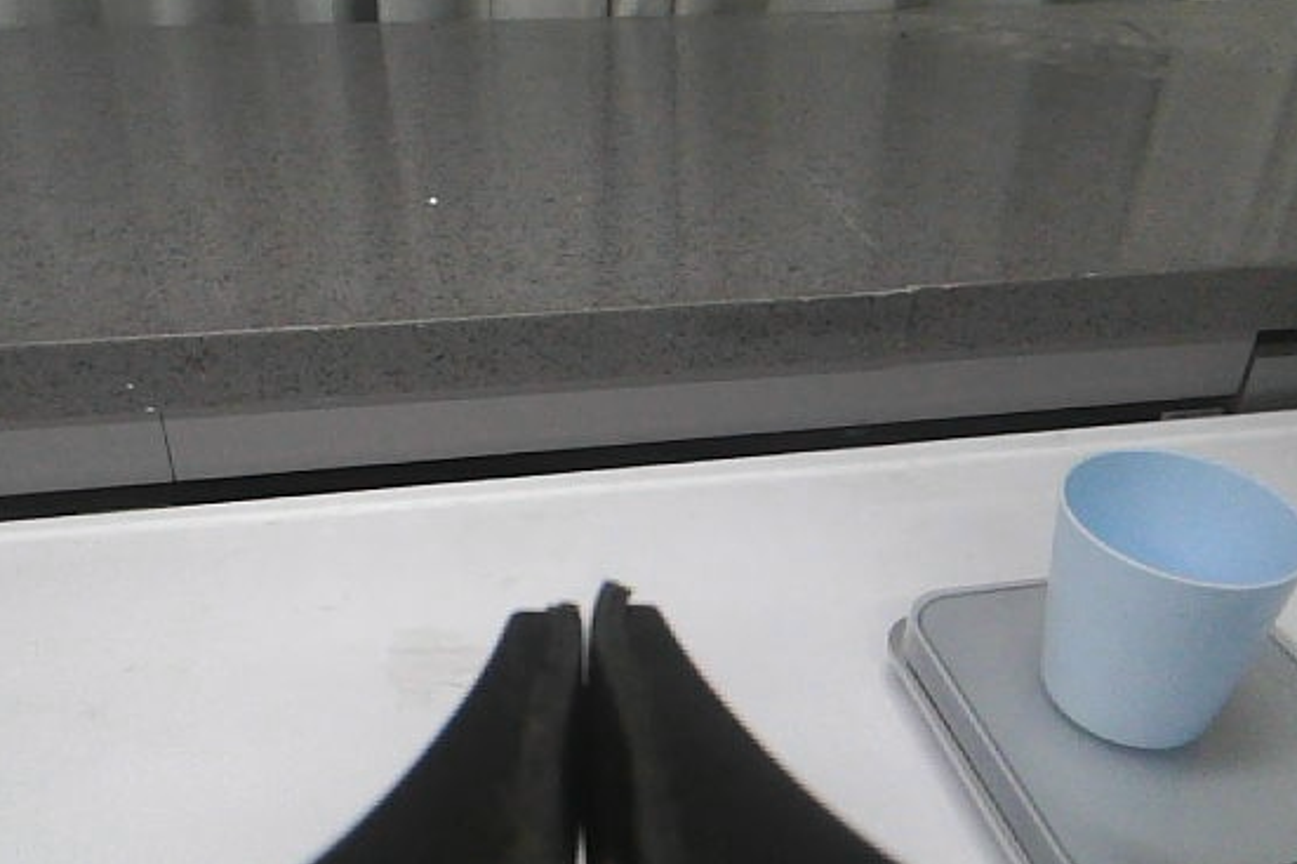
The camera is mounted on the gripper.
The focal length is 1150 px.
Toward the scale platform, the cup must move in the image in this vertical direction: down.
To sit at the horizontal centre of the frame, the cup should move left.
In order to be centred horizontally, the scale platform would have to be shifted to the left.
